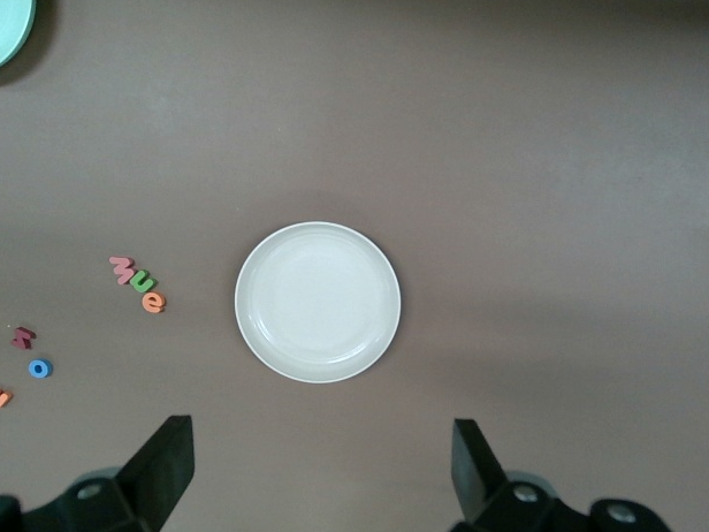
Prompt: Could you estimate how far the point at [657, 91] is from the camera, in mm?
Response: 504 mm.

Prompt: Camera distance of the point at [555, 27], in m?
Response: 0.497 m.

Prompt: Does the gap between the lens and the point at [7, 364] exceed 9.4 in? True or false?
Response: True.

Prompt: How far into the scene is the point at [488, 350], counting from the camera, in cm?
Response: 56.0 cm.

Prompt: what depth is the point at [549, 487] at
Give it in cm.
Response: 58.8 cm.

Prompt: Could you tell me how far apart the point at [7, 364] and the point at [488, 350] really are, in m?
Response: 0.631 m.

